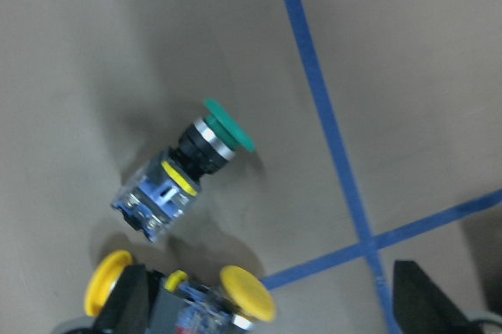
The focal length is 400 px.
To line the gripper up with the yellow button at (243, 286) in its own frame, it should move 0.8cm left and 4.2cm down.
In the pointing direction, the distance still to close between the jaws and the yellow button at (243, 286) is 6.7cm.
